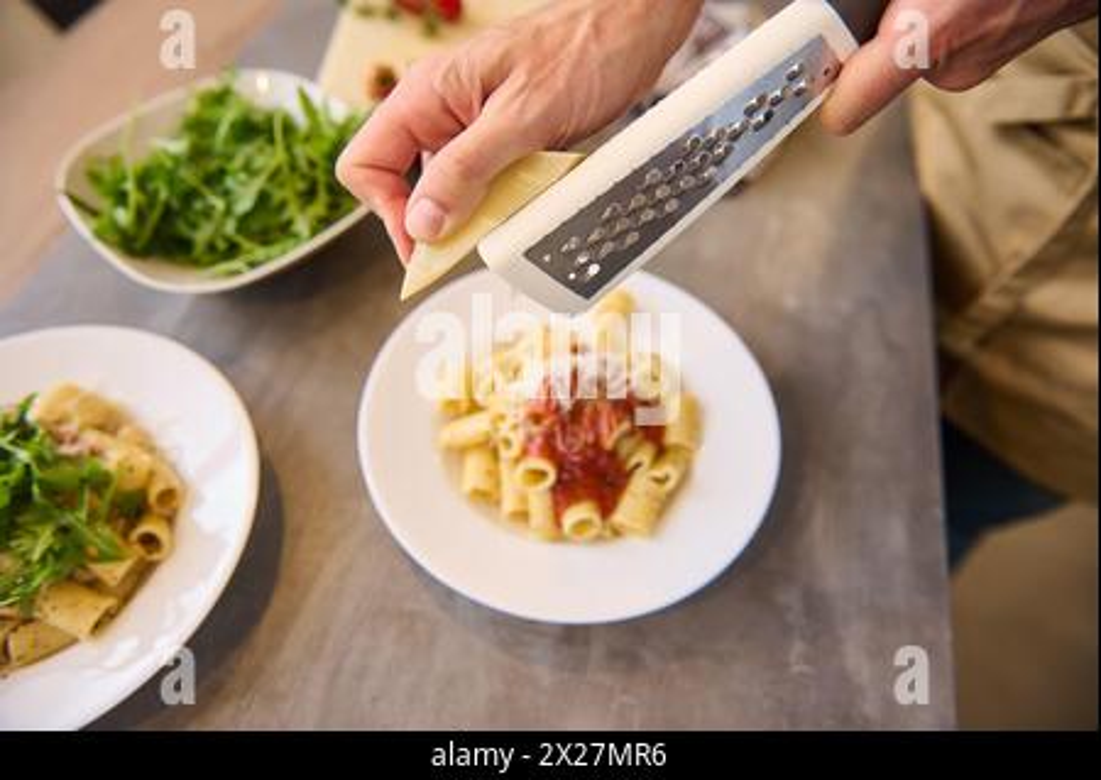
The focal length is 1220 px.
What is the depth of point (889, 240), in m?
0.929
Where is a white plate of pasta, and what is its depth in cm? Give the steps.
Position in the image: (568, 448)
Opposite edges: (358, 429), (779, 468)
Apparent span = √((779 - 358)² + (468 - 429)²) = 423 px
Physical span ≈ 26.7 cm
Depth = focal length × physical span / apparent span = 1220 × 26.7 / 423 = 77.0 cm
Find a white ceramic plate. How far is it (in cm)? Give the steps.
Position in the image: (563, 566)
Opposite edges: (368, 482), (774, 478)
Apparent span = √((774 - 368)² + (482 - 478)²) = 406 px
Physical span ≈ 24.9 cm
Depth = focal length × physical span / apparent span = 1220 × 24.9 / 406 = 74.8 cm
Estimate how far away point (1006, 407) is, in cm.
99.9
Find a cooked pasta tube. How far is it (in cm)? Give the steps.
Position in the image: (74, 607)
Opposite edges: (35, 602), (113, 612)
Apparent span = √((113 - 35)² + (612 - 602)²) = 79 px
Physical span ≈ 4.5 cm
Depth = focal length × physical span / apparent span = 1220 × 4.5 / 79 = 69.5 cm
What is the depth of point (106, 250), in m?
0.786
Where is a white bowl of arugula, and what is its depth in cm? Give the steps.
Position in the image: (214, 182)
Opposite edges: (67, 216), (358, 125)
Apparent span = √((358 - 67)² + (216 - 125)²) = 305 px
Physical span ≈ 20.6 cm
Depth = focal length × physical span / apparent span = 1220 × 20.6 / 305 = 82.4 cm
